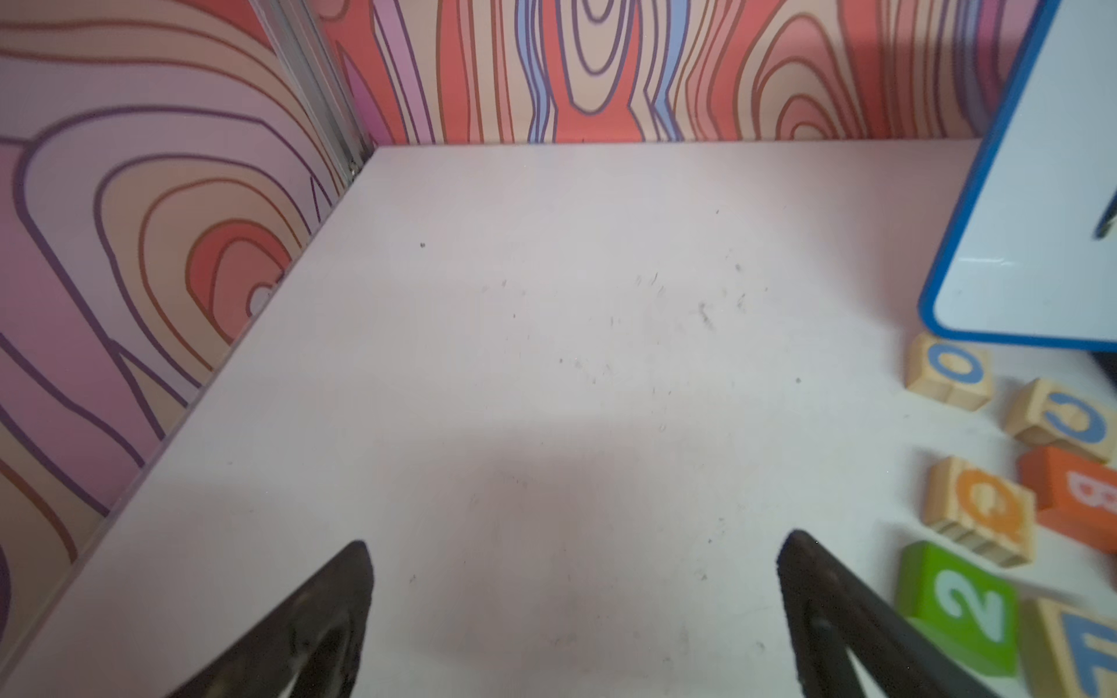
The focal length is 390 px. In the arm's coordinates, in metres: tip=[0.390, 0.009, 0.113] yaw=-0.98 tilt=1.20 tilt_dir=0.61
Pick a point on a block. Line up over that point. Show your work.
Block: pixel (956, 602)
Going straight down, the gripper lands at: (568, 627)
Gap right in the picture ~ 0.143 m
Gap up in the picture ~ 0.004 m
Picture right, in the arm's axes = (cos(yaw), sin(yaw)) = (cos(-0.98), sin(-0.98)) = (0.557, -0.830)
Picture up, in the arm's axes = (-sin(yaw), cos(yaw)) = (0.830, 0.557)
Move = gap right * picture right + gap up * picture up = 0.143 * (0.557, -0.830) + 0.004 * (0.830, 0.557) = (0.083, -0.116) m
New position = tip + move = (0.390, 0.009) + (0.083, -0.116) = (0.473, -0.107) m
Length of the move = sqrt(0.083**2 + (-0.116)**2) = 0.143 m
Already lined up (within 0.02 m)? 0.143 >= 0.02, so no
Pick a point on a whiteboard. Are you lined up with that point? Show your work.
Whiteboard: pixel (1021, 272)
Going straight down, the gripper lands at: (568, 627)
Gap right in the picture ~ 0.222 m
Gap up in the picture ~ 0.123 m
Picture right, in the arm's axes = (cos(yaw), sin(yaw)) = (cos(-0.98), sin(-0.98)) = (0.557, -0.830)
Picture up, in the arm's axes = (-sin(yaw), cos(yaw)) = (0.830, 0.557)
Move = gap right * picture right + gap up * picture up = 0.222 * (0.557, -0.830) + 0.123 * (0.830, 0.557) = (0.226, -0.116) m
New position = tip + move = (0.390, 0.009) + (0.226, -0.116) = (0.616, -0.107) m
Length of the move = sqrt(0.226**2 + (-0.116)**2) = 0.254 m
Lined up (within 0.02 m)? 0.254 >= 0.02, so no
